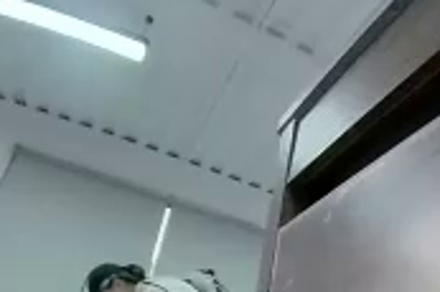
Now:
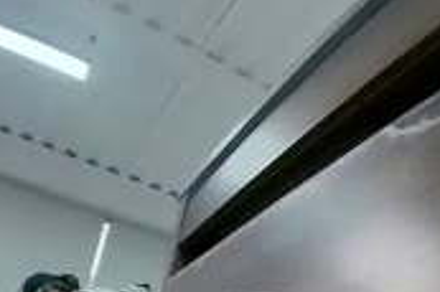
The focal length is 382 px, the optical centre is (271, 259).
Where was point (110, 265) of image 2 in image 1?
[173, 251]
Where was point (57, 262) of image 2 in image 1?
[122, 252]
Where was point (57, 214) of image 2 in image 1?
[119, 200]
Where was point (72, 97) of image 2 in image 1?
[130, 81]
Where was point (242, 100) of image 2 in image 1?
[303, 76]
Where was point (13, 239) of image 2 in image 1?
[77, 226]
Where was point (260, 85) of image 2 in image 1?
[322, 60]
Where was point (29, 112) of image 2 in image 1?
[87, 99]
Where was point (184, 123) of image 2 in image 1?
[244, 103]
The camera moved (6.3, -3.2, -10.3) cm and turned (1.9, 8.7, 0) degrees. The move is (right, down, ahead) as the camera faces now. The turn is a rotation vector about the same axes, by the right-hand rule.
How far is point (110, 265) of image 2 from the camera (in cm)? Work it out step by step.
Match in image 1: (173, 251)
Lens distortion: too large to triangulate
Estimated depth ≈ 421.1 cm
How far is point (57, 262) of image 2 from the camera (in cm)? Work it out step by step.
Match in image 1: (122, 252)
Lens distortion: too large to triangulate
Estimated depth ≈ 387.7 cm
